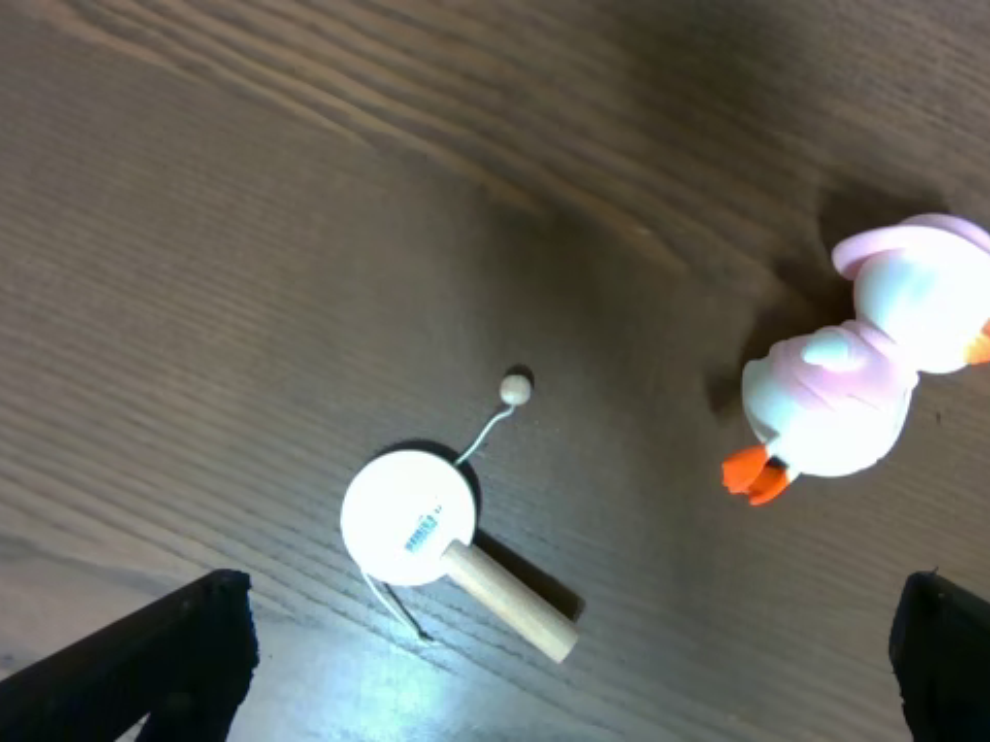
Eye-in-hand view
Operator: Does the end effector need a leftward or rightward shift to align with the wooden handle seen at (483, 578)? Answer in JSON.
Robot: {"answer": "left"}
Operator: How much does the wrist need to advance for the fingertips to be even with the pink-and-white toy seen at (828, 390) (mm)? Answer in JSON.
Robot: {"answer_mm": 126}
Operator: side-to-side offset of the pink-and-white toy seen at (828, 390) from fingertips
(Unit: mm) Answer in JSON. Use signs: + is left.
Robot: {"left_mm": -88}
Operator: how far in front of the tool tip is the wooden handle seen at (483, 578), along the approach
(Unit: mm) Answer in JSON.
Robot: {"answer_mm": 119}
